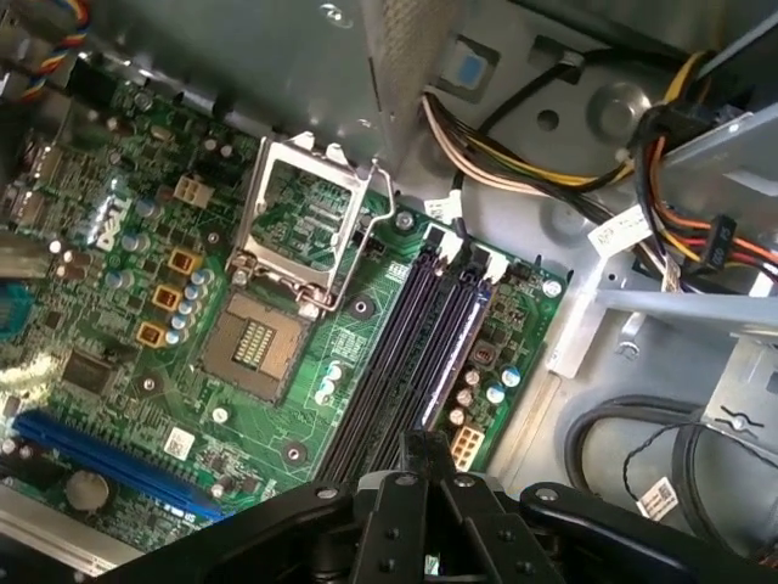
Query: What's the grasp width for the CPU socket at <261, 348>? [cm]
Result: Around 3.9 centimetres across.
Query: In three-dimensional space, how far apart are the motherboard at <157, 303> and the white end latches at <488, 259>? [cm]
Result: It comes to 14.7 centimetres.
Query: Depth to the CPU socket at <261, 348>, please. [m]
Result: Around 0.220 metres.
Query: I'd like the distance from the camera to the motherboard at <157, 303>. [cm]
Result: I'd estimate 21.5 centimetres.
